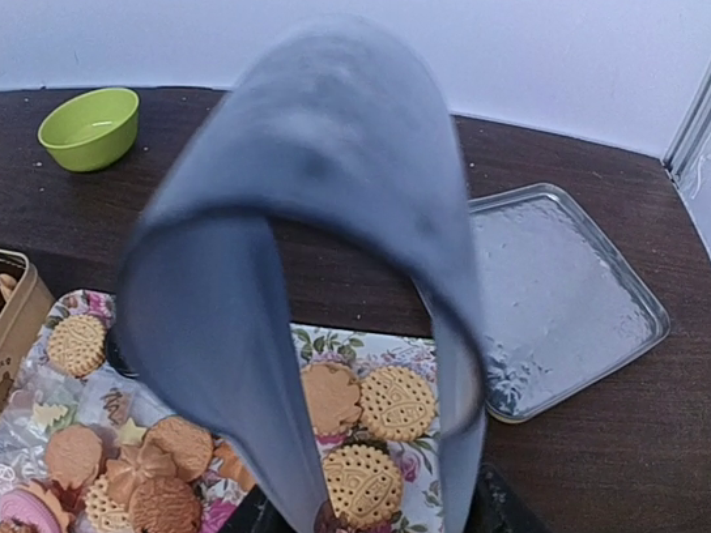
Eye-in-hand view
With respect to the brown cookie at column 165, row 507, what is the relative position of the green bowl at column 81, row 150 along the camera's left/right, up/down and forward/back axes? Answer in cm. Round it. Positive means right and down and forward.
(-17, -22, 16)
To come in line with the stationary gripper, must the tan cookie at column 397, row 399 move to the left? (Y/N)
Y
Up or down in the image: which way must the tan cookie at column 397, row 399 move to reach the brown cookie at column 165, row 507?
down
